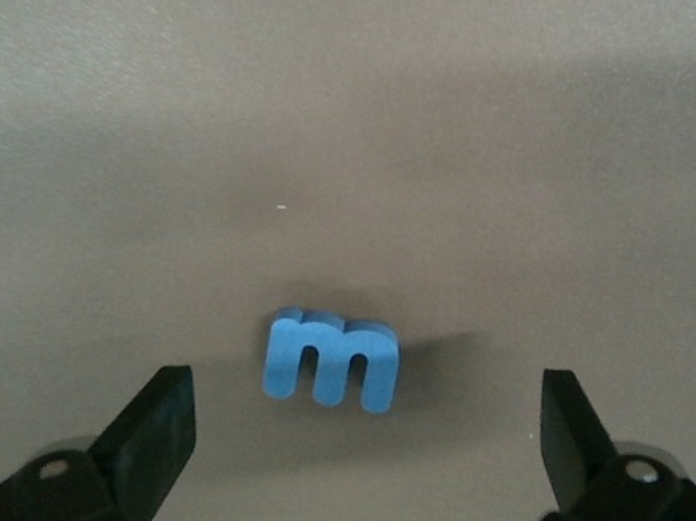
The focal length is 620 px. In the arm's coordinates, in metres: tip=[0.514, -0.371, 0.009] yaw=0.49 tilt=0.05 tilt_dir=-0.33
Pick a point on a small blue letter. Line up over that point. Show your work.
Small blue letter: pixel (339, 340)
Going straight down, the gripper lands at: (367, 392)
Gap right in the picture ≈ -0.007 m
Gap up in the picture ≈ 0.016 m
Picture right, in the arm's axes = (cos(yaw), sin(yaw)) = (cos(0.49), sin(0.49)) = (0.882, 0.471)
Picture up, in the arm's axes = (-sin(yaw), cos(yaw)) = (-0.471, 0.882)
Move = gap right × picture right + gap up × picture up = -0.007 × (0.882, 0.471) + 0.016 × (-0.471, 0.882) = (-0.014, 0.011) m
Target = tip + move = (0.514, -0.371) + (-0.014, 0.011) = (0.500, -0.360) m
Length of the move = √((-0.014)² + 0.011²) = 0.018 m
Lined up to begin with (within 0.02 m)? 0.018 < 0.02, so yes
